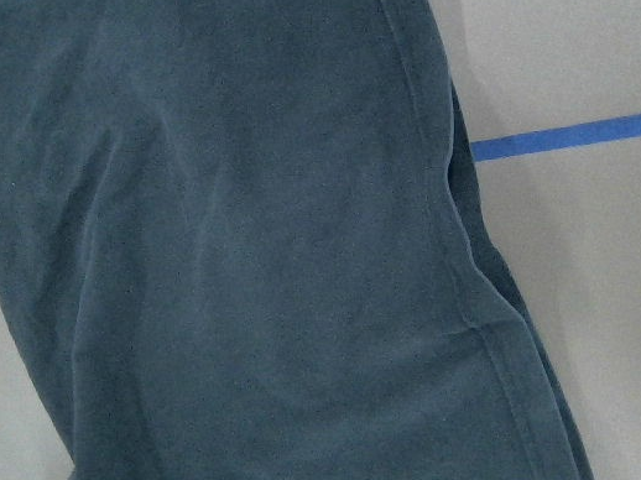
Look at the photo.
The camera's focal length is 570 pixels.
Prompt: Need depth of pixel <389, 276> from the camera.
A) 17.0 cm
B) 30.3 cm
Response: B

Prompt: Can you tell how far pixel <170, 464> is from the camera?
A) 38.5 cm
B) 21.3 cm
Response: A

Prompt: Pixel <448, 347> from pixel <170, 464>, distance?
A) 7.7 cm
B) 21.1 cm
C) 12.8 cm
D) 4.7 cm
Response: B

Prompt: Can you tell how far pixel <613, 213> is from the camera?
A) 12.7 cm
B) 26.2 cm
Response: B

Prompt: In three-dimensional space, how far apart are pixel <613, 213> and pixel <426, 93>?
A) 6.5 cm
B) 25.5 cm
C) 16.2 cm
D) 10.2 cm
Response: D

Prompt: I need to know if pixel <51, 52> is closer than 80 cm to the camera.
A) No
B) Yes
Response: B

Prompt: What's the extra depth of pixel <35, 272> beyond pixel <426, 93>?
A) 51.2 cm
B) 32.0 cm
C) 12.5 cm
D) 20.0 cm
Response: C

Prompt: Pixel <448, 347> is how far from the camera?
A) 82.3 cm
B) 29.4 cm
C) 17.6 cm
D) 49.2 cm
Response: B

